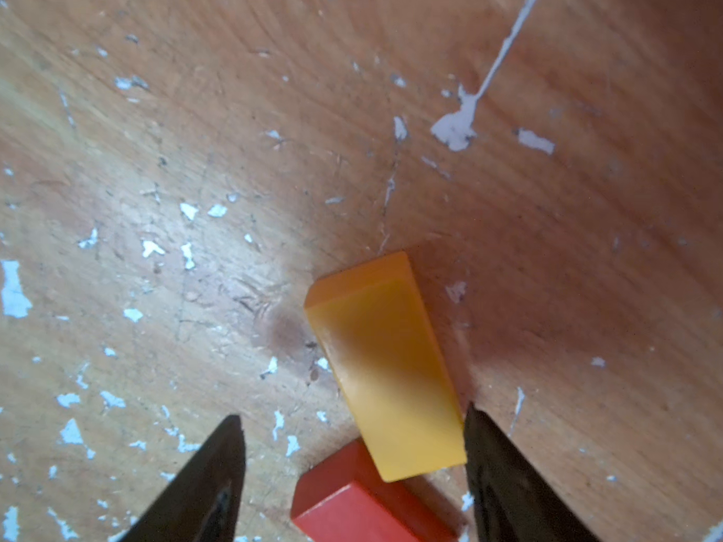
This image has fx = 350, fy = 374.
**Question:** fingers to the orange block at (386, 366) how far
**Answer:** 1.9 cm.

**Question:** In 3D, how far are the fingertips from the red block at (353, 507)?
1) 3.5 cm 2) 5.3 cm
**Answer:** 1)

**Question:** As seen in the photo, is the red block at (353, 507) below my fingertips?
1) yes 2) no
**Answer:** 1)

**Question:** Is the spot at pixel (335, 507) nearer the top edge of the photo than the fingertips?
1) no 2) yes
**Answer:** 1)

